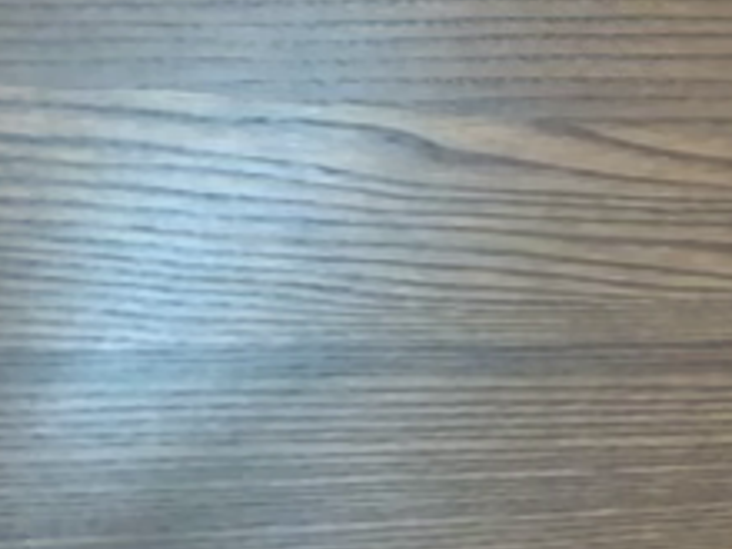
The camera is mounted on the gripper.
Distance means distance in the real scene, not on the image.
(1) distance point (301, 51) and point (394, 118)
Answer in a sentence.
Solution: The actual distance between point (301, 51) and point (394, 118) is close to 35 mm.
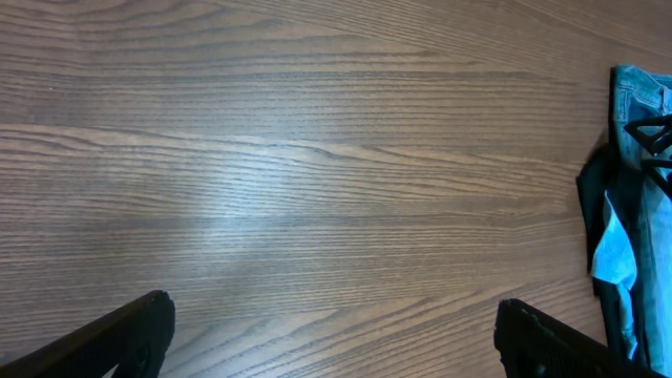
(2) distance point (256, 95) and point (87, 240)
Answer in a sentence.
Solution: The actual distance between point (256, 95) and point (87, 240) is close to 182 mm.
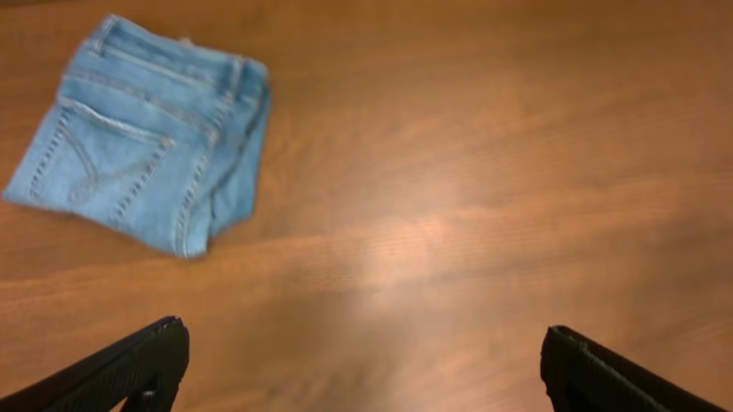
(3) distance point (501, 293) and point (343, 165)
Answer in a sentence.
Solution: The actual distance between point (501, 293) and point (343, 165) is close to 244 mm.
